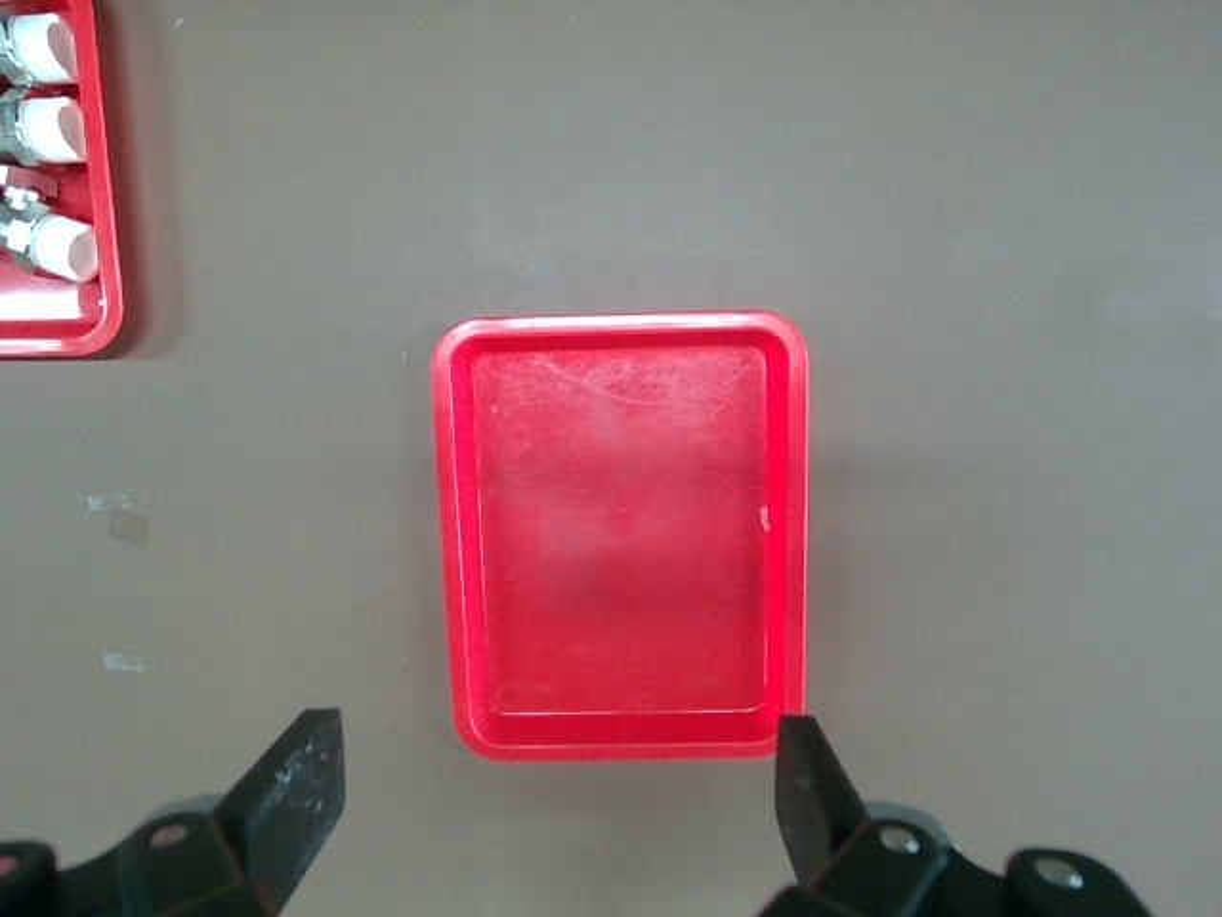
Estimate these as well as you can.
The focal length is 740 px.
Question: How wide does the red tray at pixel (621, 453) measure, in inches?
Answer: ~10.5 in

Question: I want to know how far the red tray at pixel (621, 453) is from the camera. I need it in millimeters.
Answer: ~558 mm

